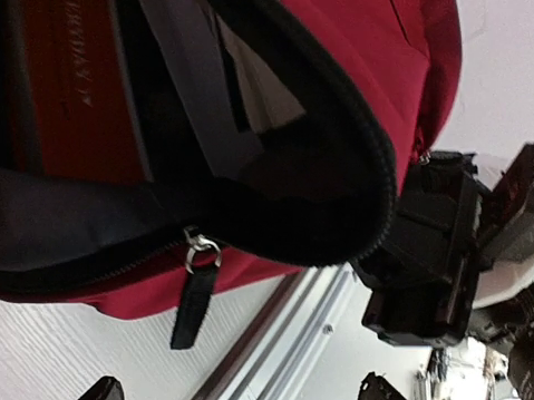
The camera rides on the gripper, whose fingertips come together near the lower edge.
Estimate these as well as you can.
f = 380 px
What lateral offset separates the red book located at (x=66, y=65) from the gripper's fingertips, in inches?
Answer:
From here, 3.2 inches left.
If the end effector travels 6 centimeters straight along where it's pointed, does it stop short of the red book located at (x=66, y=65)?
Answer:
yes
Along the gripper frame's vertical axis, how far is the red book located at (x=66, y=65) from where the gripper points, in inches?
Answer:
Move the gripper 3.1 inches up.
